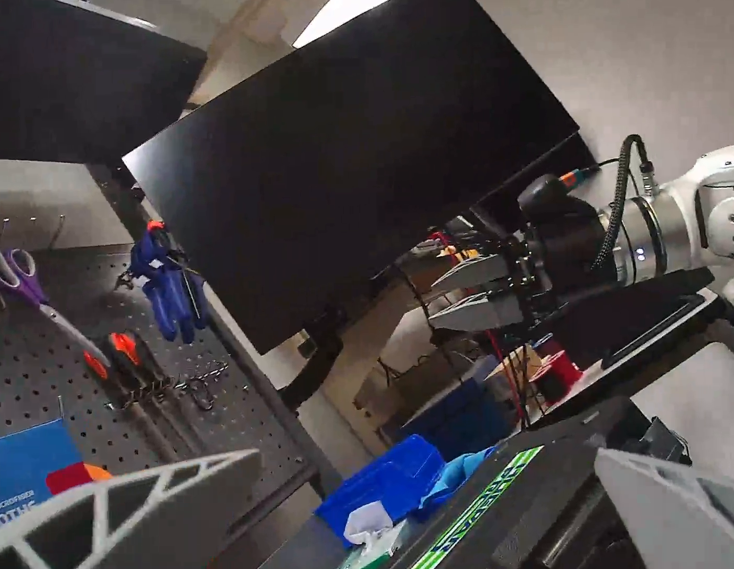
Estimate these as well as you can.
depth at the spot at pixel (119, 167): 1.009 meters
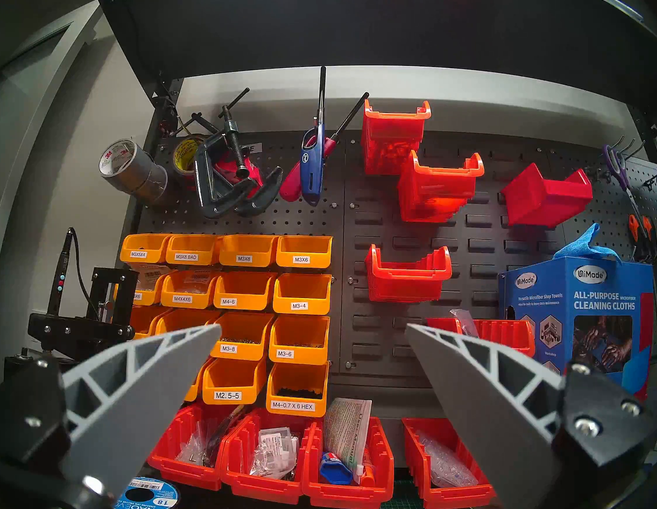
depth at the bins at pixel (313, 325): 0.483 meters
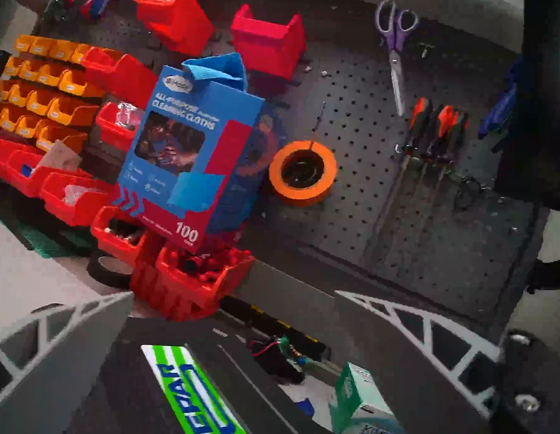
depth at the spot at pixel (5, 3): 0.935 meters
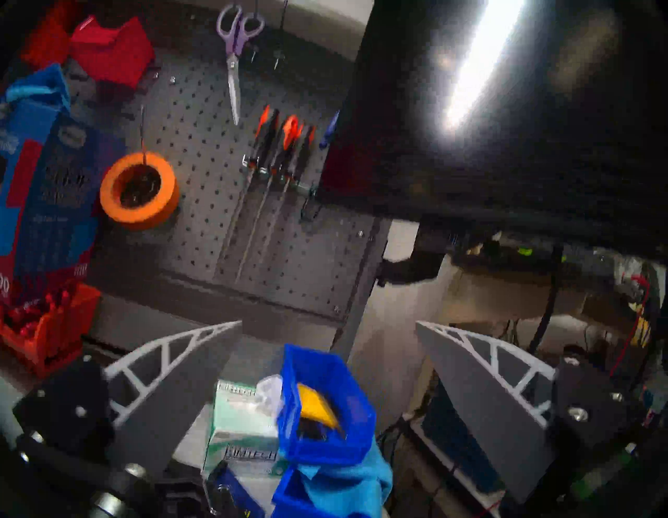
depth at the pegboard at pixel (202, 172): 0.418 meters
